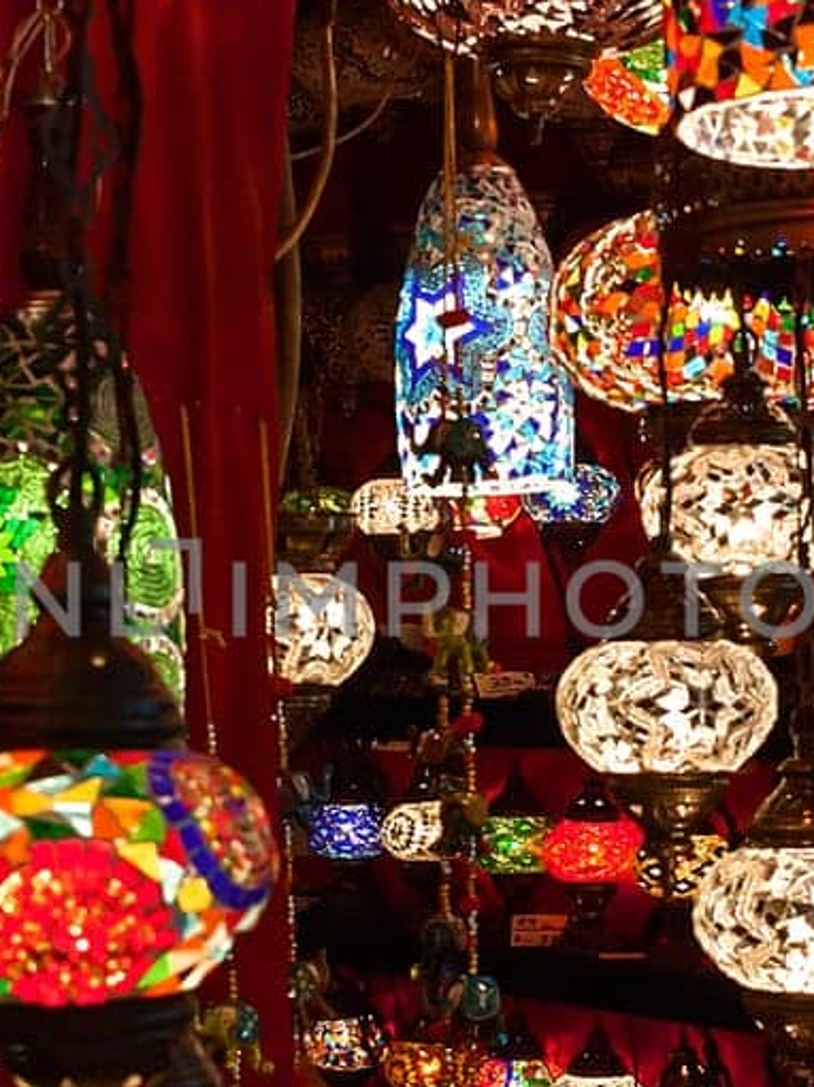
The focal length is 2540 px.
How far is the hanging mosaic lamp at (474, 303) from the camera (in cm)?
200.8
